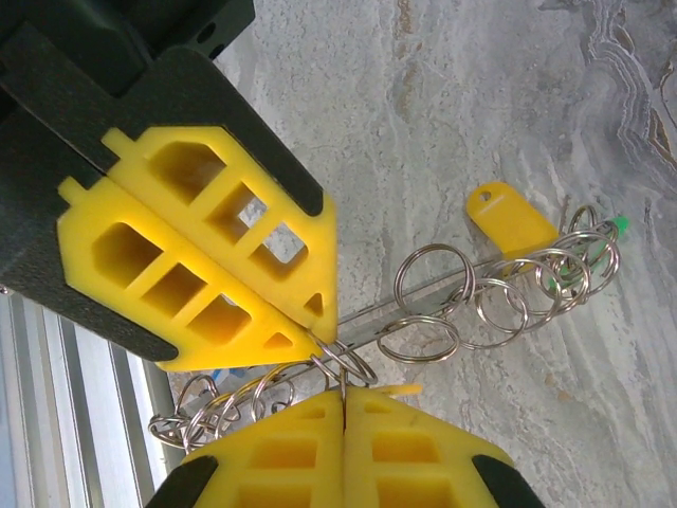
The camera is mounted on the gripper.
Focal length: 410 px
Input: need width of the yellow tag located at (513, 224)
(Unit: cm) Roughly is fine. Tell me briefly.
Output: roughly 2 cm
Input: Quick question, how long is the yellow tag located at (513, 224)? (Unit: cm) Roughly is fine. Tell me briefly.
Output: Around 4 cm, longest side.
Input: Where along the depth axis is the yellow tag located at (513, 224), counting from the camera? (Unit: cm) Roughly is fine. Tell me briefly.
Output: Roughly 18 cm.
